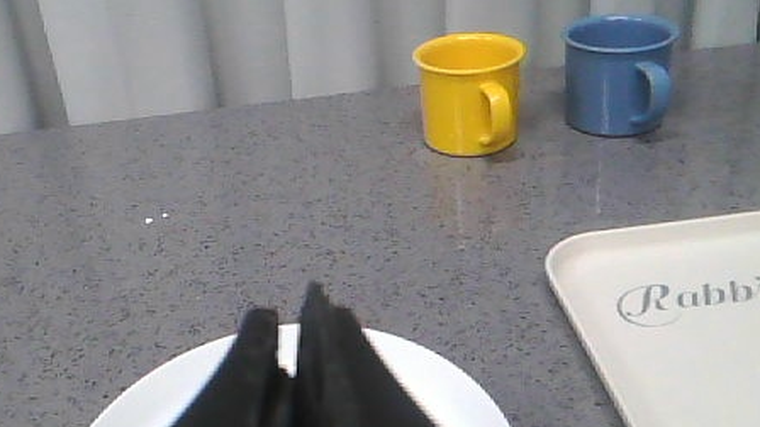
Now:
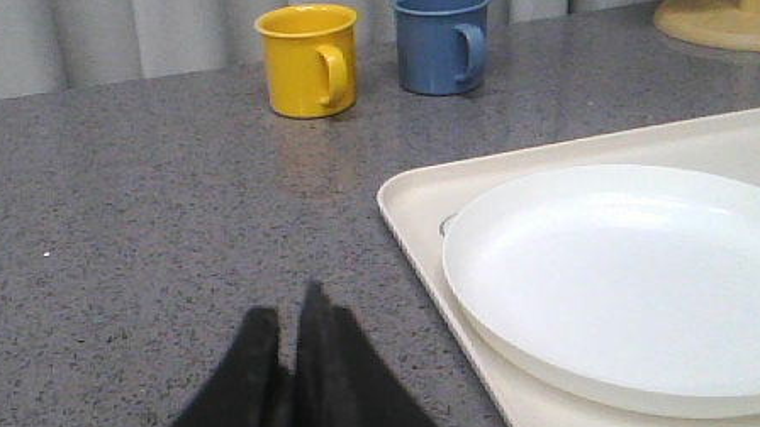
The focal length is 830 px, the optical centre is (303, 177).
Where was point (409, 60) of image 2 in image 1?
[580, 97]
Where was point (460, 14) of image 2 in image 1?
[642, 52]
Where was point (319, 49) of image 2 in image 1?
[482, 87]
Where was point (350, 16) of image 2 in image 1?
[517, 50]
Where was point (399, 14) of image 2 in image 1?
[571, 47]
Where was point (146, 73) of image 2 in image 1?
[296, 94]
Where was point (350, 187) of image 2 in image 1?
[512, 244]
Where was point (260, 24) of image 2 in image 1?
[418, 55]
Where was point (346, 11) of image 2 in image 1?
[513, 43]
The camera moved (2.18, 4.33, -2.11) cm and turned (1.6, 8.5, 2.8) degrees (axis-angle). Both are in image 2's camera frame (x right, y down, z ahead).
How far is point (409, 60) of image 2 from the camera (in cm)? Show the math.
Same point in image 1: (580, 97)
Lens distortion: small
With the camera's turn undone = (580, 97) rotated by (-1.6, -8.5, -2.8) degrees = (445, 113)
Disparity in y = 113 - 60 = 53 px
Pixels from centre = 113 - 177 = -64 px
Depth = (focal length * move down - pixels from centre * move ahead) / disparity = (830 * 4.33 - (-64) * (-2.11)) / 53 = (3593.9 - 135.04) / 53 = 3458.86 / 53 = 65.3 cm
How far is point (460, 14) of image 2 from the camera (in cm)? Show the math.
Same point in image 1: (642, 52)
Lens distortion: small
With the camera's turn undone = (642, 52) rotated by (-1.6, -8.5, -2.8) degrees = (499, 68)
Disparity in y = 68 - 14 = 54 px
Pixels from centre = 68 - 177 = -109 px
Depth = (focal length * move down - pixels from centre * move ahead) / disparity = (830 * 4.33 - (-109) * (-2.11)) / 54 = (3593.9 - 229.99) / 54 = 3363.91 / 54 = 62.3 cm
